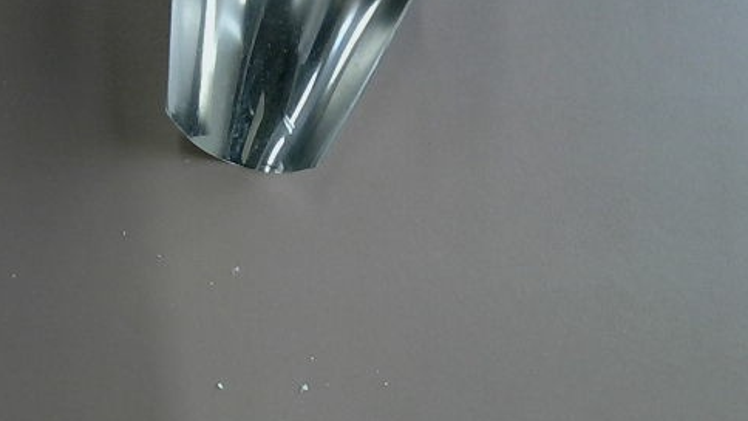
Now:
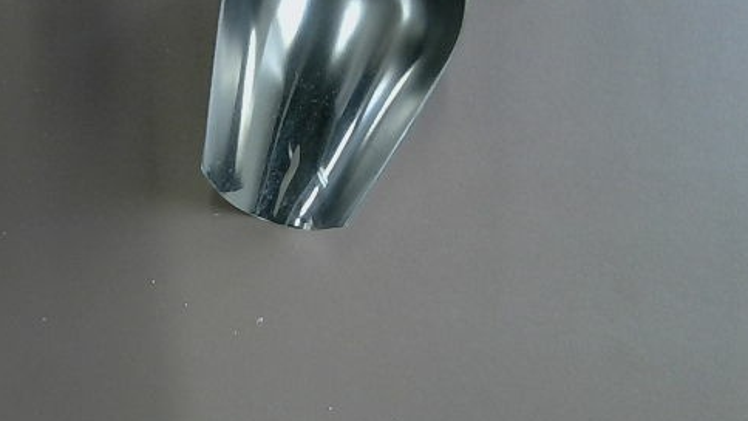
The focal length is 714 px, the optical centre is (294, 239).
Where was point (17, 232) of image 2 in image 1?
out of view
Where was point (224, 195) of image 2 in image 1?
[193, 140]
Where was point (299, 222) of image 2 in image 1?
[270, 165]
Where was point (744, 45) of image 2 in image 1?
out of view
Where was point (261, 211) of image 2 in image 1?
[232, 155]
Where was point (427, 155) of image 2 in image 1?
[403, 91]
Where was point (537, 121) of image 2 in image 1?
[516, 51]
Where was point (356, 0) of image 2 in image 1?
out of view
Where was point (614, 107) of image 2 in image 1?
[597, 33]
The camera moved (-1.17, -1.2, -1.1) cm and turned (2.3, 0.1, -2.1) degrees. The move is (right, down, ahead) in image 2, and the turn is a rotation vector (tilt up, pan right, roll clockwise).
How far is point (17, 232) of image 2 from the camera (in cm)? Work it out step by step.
In image 1: out of view, so can't triangulate
Depth ~ 33.1 cm
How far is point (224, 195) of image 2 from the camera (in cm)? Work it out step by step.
In image 1: (193, 140)
Lens distortion: small
Without the rotation = (193, 140) rotated by (-2.3, -0.1, 2.1) degrees = (195, 165)
Disparity in y = 165 - 195 = -30 px
Pixels from centre = 165 - 239 = -74 px
Depth = (focal length * move down - pixels from centre * move ahead) / disparity = (714 * (-1.2) - (-74) * (-1.1)) / (-30) = (-856.8 - 81.4) / (-30) = -938.2 / (-30) = 31.3 cm
